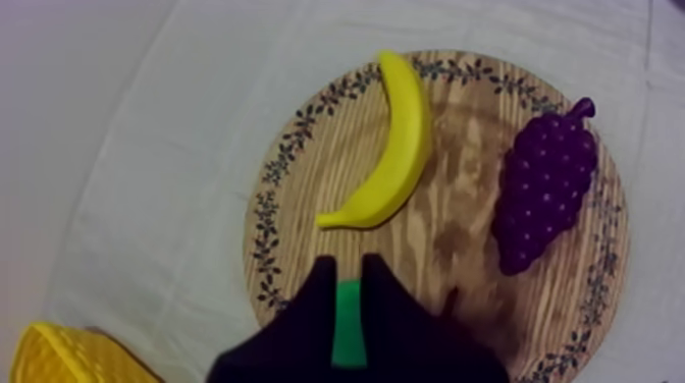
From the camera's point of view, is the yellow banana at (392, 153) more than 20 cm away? Yep.
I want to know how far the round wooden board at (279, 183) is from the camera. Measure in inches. 13.7 in from the camera.
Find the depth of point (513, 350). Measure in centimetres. Close to 27.2 cm.
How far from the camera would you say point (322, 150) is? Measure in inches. Depth: 13.7 in.
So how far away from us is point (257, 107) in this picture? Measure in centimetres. 38.2 cm or so.
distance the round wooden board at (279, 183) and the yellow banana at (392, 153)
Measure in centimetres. It comes to 10.6 cm.
